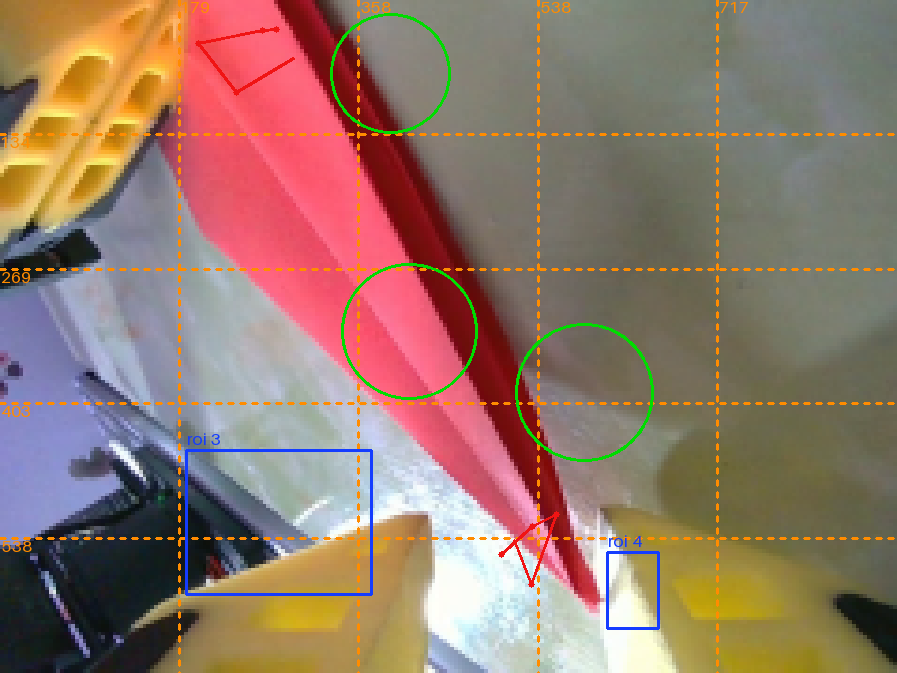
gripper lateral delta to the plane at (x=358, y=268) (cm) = left by 3
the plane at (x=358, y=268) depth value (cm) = 11
